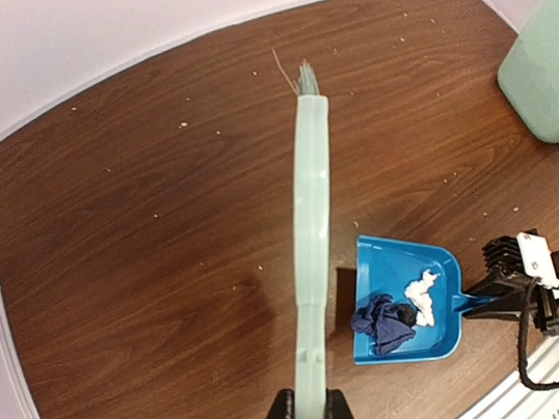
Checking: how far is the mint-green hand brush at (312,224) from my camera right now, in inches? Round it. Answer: Approx. 4 inches
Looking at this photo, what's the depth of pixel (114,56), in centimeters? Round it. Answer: Approx. 53 centimeters
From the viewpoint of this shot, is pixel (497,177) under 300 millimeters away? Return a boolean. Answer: False
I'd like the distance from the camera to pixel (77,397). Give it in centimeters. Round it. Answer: Approx. 35 centimeters
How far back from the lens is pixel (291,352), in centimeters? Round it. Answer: Approx. 37 centimeters
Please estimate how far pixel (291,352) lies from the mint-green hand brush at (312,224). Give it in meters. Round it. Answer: Approx. 0.32 meters
